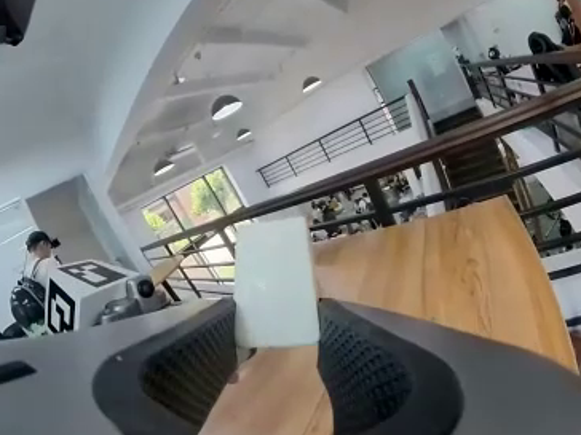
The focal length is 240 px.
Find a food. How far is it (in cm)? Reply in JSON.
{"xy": [278, 284], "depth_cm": 10.7}
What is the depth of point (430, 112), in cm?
497.6
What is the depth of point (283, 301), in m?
0.105
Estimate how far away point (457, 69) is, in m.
4.342
